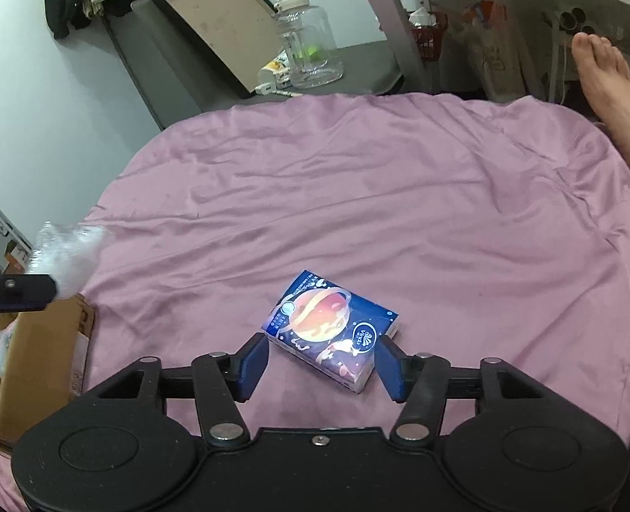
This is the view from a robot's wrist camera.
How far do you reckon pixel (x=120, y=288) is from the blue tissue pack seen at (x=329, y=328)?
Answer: about 27 cm
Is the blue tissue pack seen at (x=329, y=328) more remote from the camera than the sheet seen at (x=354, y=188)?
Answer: no
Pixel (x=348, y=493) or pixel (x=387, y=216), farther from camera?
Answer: pixel (x=387, y=216)
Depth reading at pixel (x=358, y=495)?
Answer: about 4 cm
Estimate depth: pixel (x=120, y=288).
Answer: about 30 cm
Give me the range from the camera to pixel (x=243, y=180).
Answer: about 36 cm
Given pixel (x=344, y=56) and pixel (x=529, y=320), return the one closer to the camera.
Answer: pixel (x=529, y=320)
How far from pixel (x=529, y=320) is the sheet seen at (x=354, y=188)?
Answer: about 19 cm
